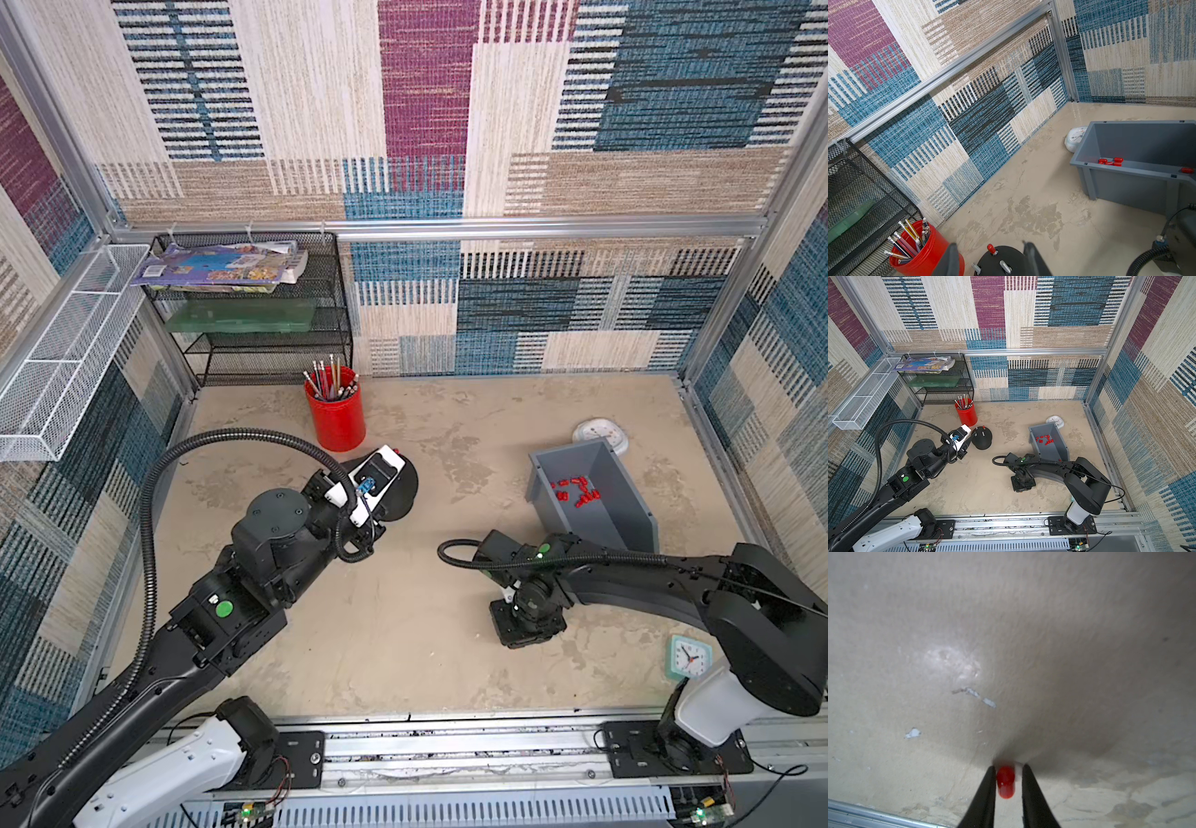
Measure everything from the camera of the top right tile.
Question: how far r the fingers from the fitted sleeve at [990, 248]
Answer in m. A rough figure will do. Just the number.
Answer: 0.27

